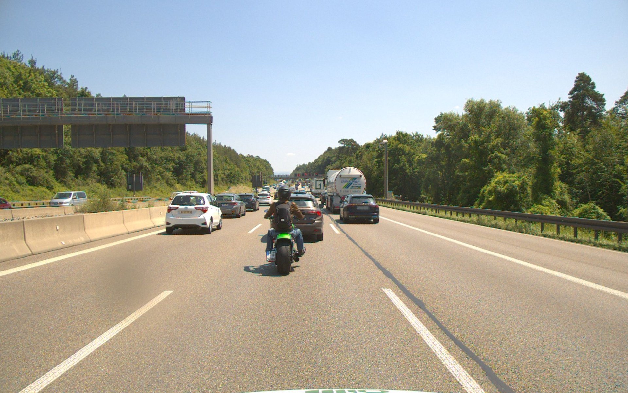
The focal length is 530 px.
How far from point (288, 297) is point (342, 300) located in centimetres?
84

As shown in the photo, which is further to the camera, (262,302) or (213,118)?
(213,118)

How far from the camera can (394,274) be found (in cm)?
1028

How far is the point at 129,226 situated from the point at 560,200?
42.2 m

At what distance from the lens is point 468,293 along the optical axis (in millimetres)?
8422

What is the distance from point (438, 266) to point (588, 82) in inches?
3001

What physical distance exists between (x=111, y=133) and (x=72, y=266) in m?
36.2

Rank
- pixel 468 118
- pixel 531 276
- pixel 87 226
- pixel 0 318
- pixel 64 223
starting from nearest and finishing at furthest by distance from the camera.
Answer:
pixel 0 318 → pixel 531 276 → pixel 64 223 → pixel 87 226 → pixel 468 118

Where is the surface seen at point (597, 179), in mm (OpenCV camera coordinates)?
(25406, -1225, 48268)

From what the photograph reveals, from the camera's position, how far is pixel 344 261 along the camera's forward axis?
12263 millimetres

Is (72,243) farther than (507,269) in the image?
Yes

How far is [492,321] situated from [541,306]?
53.9 inches

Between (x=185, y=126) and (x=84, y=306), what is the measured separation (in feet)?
128

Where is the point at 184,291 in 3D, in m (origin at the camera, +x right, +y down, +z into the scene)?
(-2.14, 1.48, 8.37)

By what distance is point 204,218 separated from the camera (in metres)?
19.2

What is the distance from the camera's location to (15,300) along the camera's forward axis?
7610mm

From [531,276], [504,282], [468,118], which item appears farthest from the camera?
[468,118]

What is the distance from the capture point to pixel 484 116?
209ft

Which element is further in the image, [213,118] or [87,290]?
[213,118]

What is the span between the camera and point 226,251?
14091 millimetres

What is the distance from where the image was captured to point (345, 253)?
1371 cm

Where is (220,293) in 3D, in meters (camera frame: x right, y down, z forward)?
(-1.53, 1.48, 8.20)

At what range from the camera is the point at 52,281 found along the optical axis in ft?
30.3
